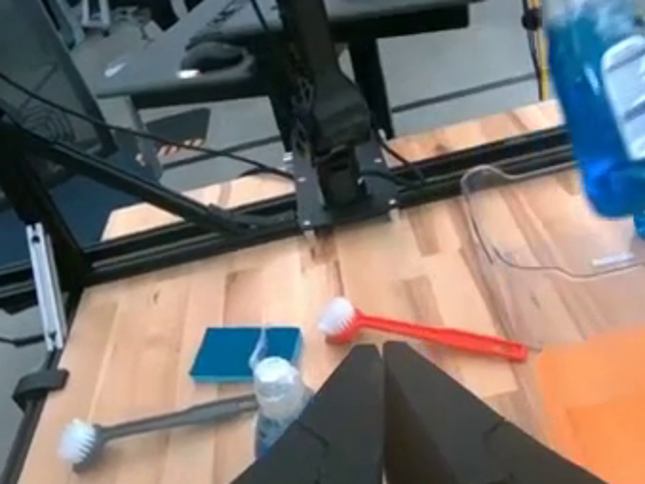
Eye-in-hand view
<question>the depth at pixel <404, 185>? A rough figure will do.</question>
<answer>31 in</answer>
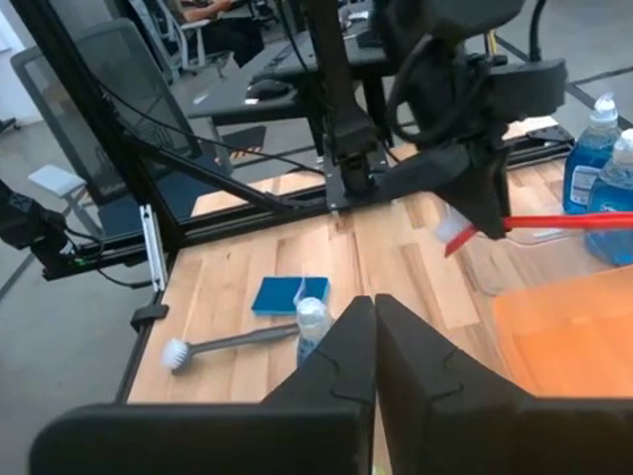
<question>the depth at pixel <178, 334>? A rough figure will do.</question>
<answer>25 in</answer>
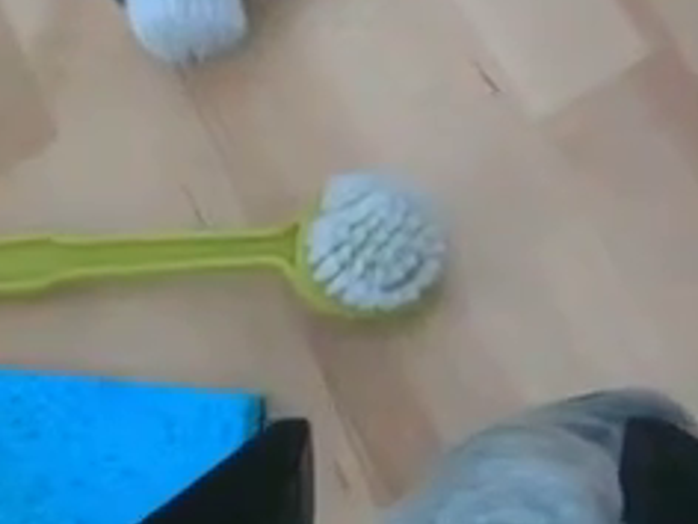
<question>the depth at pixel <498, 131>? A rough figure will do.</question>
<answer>12 in</answer>
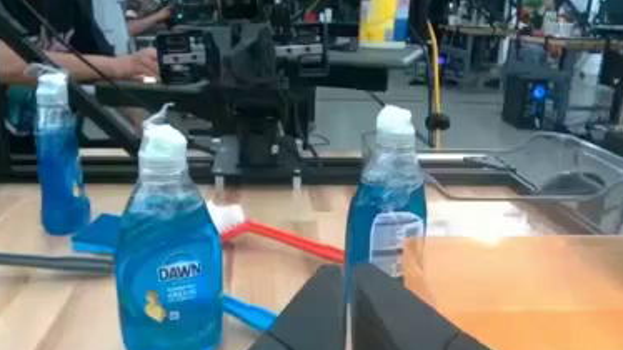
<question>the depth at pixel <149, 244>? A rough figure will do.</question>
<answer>13 in</answer>
